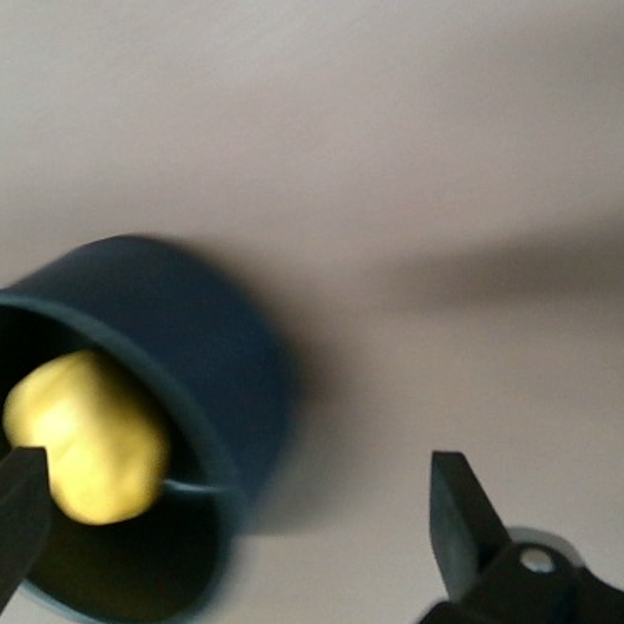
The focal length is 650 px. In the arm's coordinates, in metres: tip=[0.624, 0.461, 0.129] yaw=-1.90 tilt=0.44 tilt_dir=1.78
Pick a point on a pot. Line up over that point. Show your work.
Pot: pixel (203, 312)
Spot straight below the gripper: (377, 270)
Gap right in the picture: about -0.069 m
Gap up in the picture: about -0.017 m
Picture right, in the arm's axes = (cos(yaw), sin(yaw)) = (cos(-1.90), sin(-1.90)) = (-0.323, -0.946)
Picture up, in the arm's axes = (-sin(yaw), cos(yaw)) = (0.946, -0.323)
Move = gap right * picture right + gap up * picture up = -0.069 * (-0.323, -0.946) + (-0.017) * (0.946, -0.323) = (0.006, 0.071) m
Goal = tip + move = (0.624, 0.461) + (0.006, 0.071) = (0.630, 0.532) m
Distance to move = sqrt(0.006^2 + 0.071^2) = 0.071 m
Lined up already (within 0.02 m)? 0.071 >= 0.02, so no
